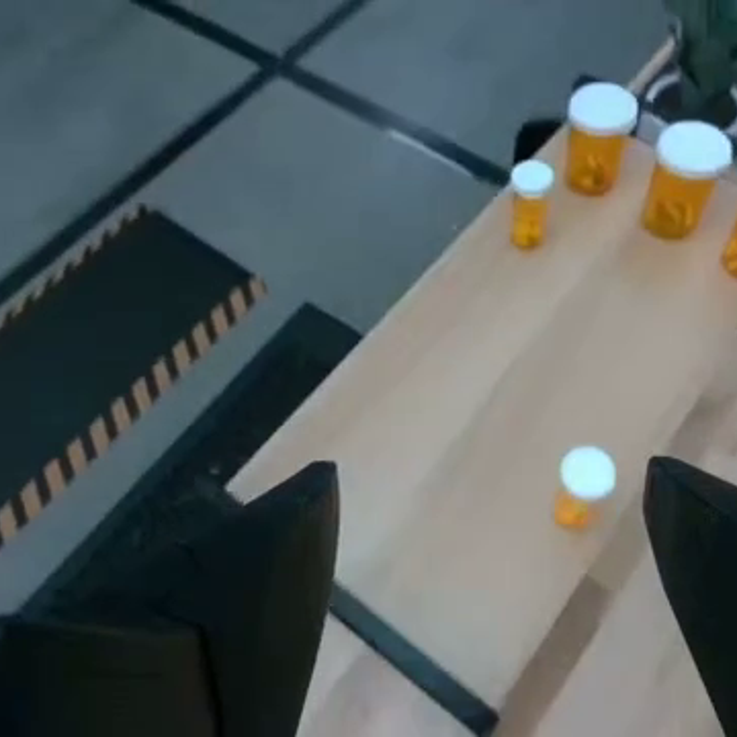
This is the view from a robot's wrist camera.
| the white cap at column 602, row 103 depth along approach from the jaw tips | 38.3 cm |
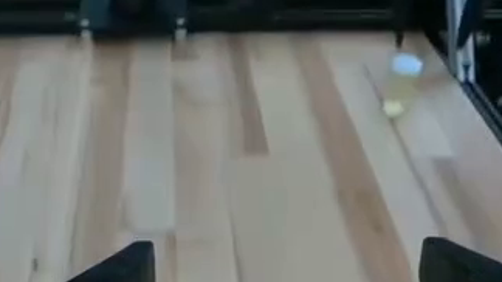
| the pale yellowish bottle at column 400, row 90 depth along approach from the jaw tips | 39.6 cm |
